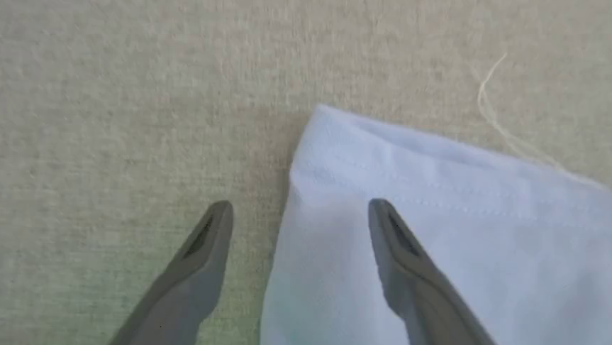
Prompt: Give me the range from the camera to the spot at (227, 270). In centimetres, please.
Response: Its depth is about 11.1 centimetres.

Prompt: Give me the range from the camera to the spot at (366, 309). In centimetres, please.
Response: Its depth is about 11.9 centimetres.

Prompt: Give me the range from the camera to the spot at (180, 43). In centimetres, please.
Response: Its depth is about 12.3 centimetres.

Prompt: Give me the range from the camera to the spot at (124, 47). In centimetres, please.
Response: Its depth is about 11.9 centimetres.

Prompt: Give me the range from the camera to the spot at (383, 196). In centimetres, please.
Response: Its depth is about 13.1 centimetres.

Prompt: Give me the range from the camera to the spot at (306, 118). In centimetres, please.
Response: Its depth is about 12.7 centimetres.

